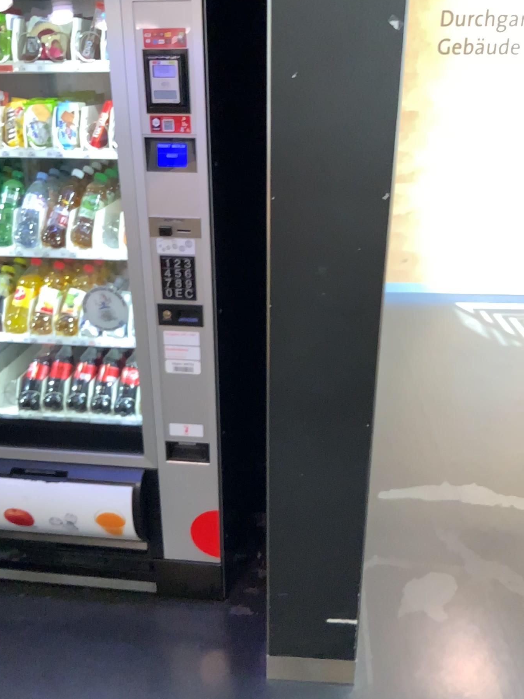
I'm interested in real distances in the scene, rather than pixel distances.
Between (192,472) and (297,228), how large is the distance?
89 centimetres

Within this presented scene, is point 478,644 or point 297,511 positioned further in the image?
point 478,644

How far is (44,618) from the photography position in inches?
77.1

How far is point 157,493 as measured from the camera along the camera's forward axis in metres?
1.86

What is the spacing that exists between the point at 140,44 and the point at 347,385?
0.89 m

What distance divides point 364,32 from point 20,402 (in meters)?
1.60

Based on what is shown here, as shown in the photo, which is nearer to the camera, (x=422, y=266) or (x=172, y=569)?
(x=172, y=569)

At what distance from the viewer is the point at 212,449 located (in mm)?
1865

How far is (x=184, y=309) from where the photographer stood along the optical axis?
5.36ft

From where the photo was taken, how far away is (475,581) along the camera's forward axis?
2109 mm

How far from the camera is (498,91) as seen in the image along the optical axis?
4.29 meters

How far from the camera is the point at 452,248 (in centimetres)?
476

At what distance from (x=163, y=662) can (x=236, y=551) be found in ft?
1.46

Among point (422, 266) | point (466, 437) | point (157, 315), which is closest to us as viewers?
point (157, 315)

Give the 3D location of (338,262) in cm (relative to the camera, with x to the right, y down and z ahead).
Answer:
(16, -18, 128)

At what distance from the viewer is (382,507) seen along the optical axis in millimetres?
2459

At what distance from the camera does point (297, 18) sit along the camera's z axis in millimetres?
1103

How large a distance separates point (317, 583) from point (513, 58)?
392 centimetres

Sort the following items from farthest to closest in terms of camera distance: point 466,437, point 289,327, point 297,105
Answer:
point 466,437, point 289,327, point 297,105

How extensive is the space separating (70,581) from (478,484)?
5.35 feet

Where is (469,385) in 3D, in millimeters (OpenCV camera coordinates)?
(1132, 196, 3413)

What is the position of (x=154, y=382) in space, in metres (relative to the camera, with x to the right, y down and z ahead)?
(-0.29, 0.09, 1.72)

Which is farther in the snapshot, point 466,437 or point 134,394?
point 466,437
